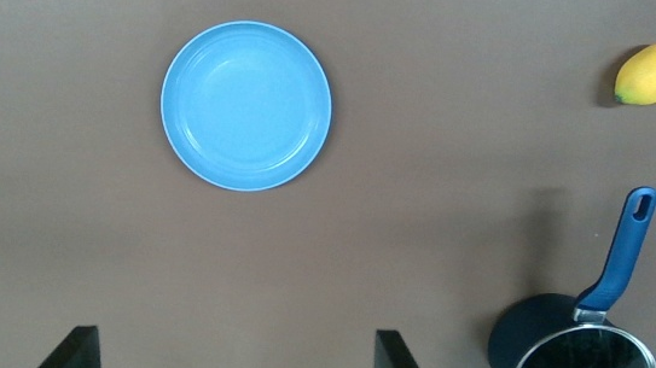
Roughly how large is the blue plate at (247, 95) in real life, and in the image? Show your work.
Real size: about 19.9 cm
Edge pixels: (161, 105), (330, 105)
Size in the image = 330 - 161 = 169 px
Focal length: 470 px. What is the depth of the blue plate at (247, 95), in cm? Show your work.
Distance = focal length * real size / size in the image = 470 * 19.9 / 169 = 55.3 cm
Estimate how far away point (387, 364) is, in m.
0.130
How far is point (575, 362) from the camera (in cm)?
58.8
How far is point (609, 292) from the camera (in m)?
0.523
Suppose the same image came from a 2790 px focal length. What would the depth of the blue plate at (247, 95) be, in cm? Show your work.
Distance = focal length * real size / size in the image = 2790 * 19.9 / 169 = 328.5 cm
